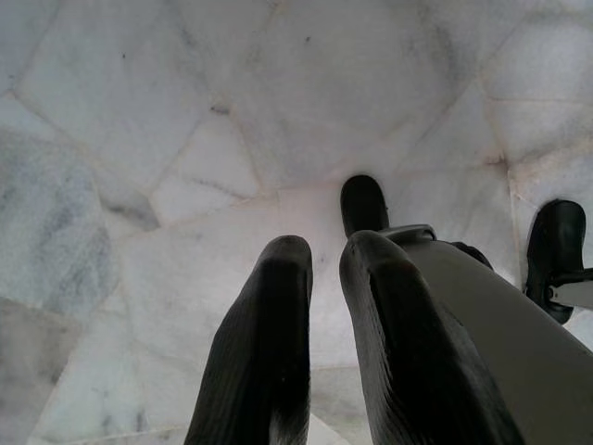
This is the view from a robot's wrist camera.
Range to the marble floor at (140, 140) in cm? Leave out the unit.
66.8
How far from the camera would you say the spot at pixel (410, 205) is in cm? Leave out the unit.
63.3
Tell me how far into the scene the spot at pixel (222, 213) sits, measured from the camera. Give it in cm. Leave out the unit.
67.0
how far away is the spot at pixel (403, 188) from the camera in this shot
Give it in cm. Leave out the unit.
63.0
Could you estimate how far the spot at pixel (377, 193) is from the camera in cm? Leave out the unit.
62.6
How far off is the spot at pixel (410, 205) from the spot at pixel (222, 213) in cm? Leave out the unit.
32.3
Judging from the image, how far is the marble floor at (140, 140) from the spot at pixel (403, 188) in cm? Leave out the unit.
46.4
